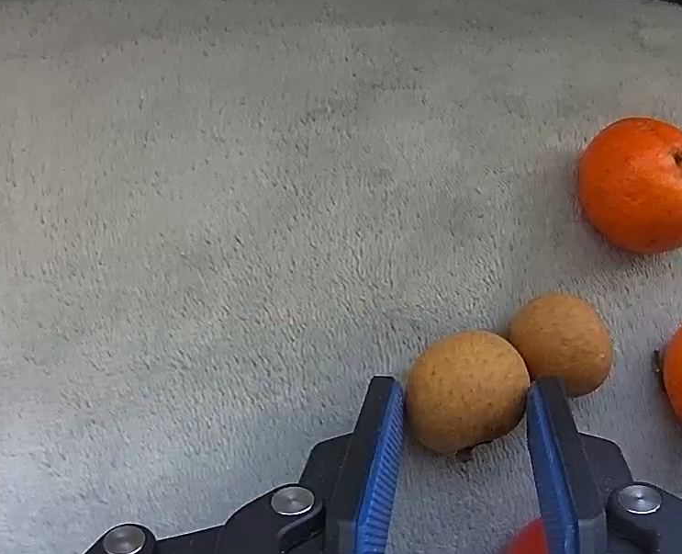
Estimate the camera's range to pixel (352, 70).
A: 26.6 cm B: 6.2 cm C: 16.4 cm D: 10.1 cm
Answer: C
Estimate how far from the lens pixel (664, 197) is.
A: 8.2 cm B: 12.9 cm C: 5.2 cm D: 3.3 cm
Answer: B
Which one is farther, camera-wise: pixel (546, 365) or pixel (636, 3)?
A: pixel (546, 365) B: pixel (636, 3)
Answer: B
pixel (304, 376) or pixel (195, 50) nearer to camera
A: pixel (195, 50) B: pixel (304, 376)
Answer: B
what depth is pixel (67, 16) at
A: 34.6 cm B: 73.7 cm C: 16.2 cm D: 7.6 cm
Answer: C
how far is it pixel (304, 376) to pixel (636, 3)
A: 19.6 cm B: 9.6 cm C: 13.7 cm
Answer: A
